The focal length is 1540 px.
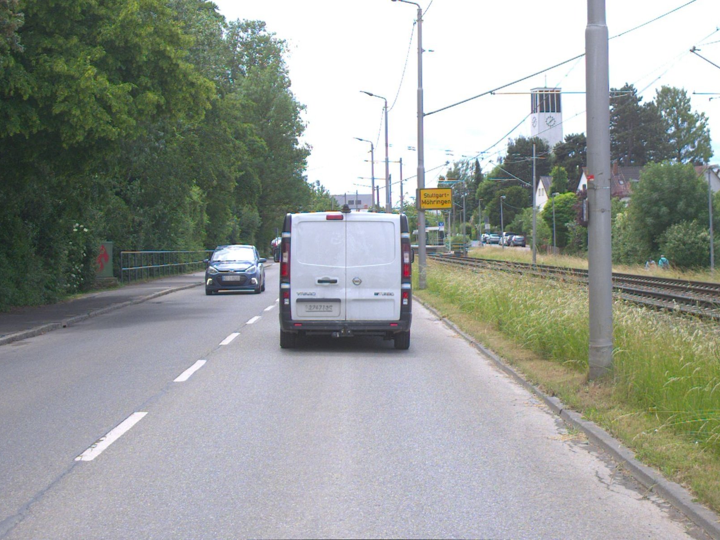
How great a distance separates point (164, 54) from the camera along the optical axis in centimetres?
3335

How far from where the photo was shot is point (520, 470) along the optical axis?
10.7m

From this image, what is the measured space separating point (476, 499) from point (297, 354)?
38.8ft

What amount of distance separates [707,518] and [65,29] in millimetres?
25028

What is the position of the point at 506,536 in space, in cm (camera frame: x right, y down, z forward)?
(78, 142, 825)

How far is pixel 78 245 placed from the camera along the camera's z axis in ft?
141

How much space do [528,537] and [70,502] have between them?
2783 mm

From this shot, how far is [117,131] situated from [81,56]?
2.01 m

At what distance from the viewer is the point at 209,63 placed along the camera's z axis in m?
38.9

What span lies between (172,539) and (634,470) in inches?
155

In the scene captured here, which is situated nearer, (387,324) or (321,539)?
(321,539)

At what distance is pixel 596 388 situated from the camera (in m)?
14.4

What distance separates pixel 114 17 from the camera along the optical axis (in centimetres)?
3265

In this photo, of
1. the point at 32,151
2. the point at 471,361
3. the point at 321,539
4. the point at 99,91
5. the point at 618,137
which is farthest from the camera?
the point at 32,151

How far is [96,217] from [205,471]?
4270 cm

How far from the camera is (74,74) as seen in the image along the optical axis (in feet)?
99.5

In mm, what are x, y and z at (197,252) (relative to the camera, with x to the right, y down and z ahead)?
(-8002, -837, 75846)

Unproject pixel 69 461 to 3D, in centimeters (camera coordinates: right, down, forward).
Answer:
(-205, 135, 1090)

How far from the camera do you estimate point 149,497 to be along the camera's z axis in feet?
30.4

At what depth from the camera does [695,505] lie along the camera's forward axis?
29.8 feet

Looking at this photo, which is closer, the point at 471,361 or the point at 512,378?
the point at 512,378

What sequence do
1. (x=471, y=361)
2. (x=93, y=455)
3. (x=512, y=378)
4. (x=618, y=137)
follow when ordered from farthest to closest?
(x=471, y=361), (x=512, y=378), (x=618, y=137), (x=93, y=455)
